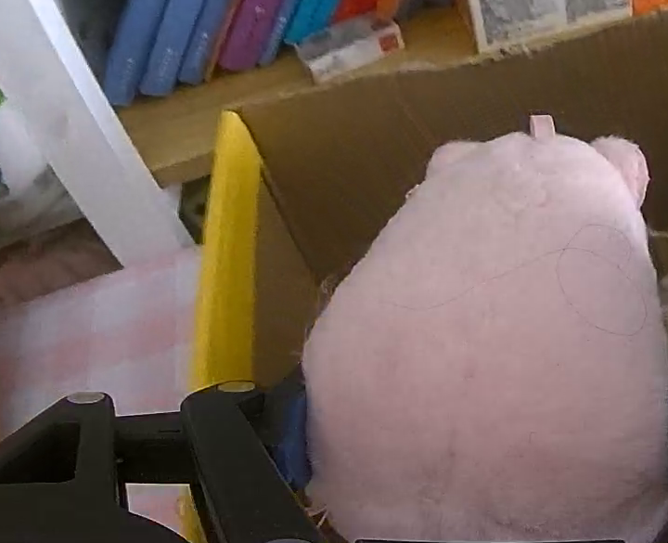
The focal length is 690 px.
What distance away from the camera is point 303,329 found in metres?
0.258

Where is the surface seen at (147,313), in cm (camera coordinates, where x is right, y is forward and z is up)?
(-9.9, 35.7, -2.3)

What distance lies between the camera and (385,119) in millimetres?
238

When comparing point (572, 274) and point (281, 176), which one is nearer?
point (572, 274)

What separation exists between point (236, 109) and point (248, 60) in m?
0.171

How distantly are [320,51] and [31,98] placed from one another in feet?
0.518

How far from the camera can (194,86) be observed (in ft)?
1.336

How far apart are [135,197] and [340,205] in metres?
0.142

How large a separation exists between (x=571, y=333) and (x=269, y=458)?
0.052m

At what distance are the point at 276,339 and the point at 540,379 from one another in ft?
0.412

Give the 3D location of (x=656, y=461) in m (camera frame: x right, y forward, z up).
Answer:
(0.050, 0.100, -0.032)

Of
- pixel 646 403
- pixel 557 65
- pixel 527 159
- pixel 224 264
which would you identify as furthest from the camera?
pixel 557 65

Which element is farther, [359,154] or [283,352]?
[359,154]

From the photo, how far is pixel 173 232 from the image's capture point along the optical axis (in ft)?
1.242

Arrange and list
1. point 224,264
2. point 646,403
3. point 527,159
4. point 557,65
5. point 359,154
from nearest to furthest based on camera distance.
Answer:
point 646,403, point 527,159, point 224,264, point 557,65, point 359,154

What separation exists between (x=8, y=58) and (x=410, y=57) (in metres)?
0.210

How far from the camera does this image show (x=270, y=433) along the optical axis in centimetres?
10.1

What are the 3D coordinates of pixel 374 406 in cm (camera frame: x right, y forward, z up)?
(0.6, 11.4, -2.2)

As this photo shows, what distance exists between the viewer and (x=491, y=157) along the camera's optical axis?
5.28 inches

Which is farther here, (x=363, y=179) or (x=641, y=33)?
(x=363, y=179)

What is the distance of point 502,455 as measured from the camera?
10.6 centimetres

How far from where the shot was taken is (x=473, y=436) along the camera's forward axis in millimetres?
108

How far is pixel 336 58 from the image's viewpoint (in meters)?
0.362
